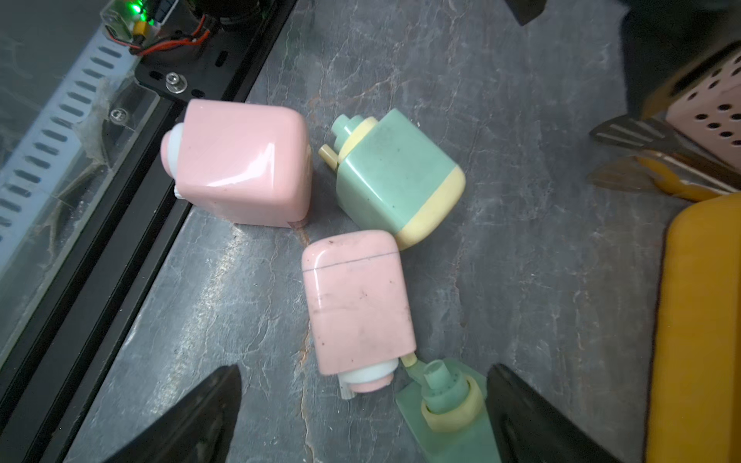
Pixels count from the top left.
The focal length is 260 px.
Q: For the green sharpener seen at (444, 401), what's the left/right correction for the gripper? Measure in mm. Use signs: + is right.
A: +43
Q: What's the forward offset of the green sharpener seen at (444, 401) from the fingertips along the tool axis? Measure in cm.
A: 2.4
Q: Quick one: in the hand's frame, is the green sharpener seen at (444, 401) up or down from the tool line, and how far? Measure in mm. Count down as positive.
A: +51
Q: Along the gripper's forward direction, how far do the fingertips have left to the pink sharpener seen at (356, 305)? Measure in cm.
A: 3.8
